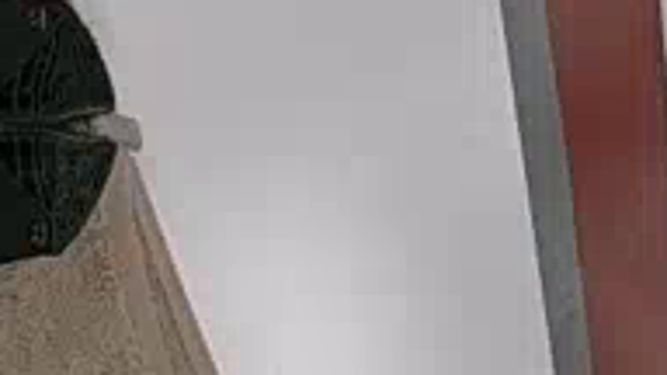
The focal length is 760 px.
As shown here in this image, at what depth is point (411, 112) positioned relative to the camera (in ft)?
1.176

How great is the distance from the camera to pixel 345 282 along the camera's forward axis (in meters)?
0.340

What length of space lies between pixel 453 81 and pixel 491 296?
12.5 cm

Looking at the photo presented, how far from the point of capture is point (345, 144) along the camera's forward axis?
1.084 feet

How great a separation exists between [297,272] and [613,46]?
2.322m

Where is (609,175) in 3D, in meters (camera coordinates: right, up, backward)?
(0.913, 0.042, -2.449)

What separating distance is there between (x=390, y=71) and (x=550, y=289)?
1.982m

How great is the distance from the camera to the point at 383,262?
35.7 centimetres

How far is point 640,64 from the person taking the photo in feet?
8.457

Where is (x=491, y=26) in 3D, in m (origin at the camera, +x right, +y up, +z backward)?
(0.085, 0.087, -0.394)

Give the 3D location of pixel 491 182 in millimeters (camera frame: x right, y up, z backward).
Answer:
(87, 3, -410)

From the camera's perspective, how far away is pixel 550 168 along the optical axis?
2.121 meters

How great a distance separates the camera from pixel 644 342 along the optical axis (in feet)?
9.136

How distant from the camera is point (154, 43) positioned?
260mm

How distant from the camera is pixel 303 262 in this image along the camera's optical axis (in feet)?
1.052

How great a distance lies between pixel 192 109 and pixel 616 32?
2.403 meters

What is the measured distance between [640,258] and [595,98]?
28.19 inches

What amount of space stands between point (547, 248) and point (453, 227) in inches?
73.02
